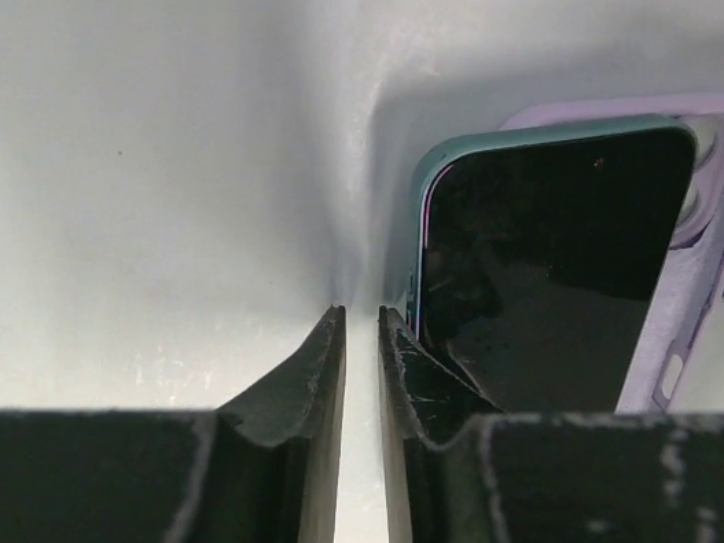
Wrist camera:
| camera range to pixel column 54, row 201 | 0.12 m |
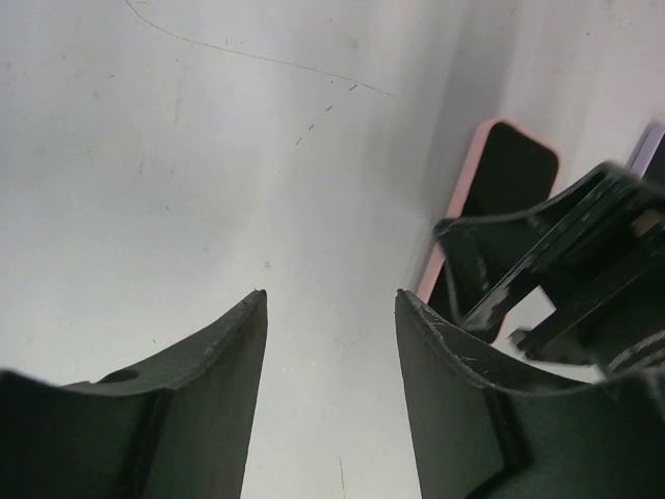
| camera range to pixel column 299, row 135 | 0.23 m |
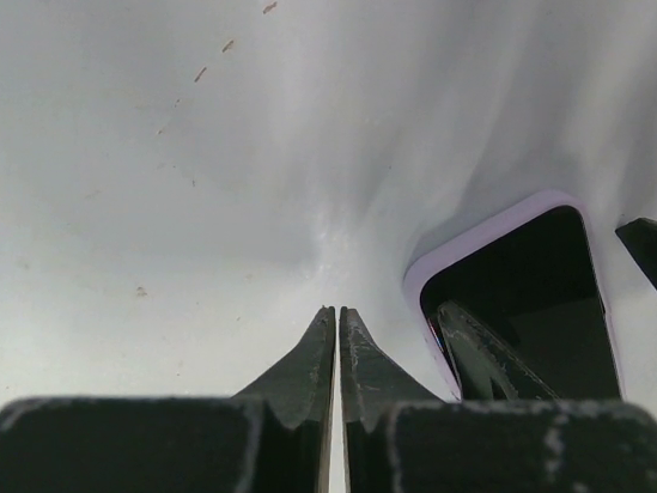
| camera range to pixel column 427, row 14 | 0.14 m |
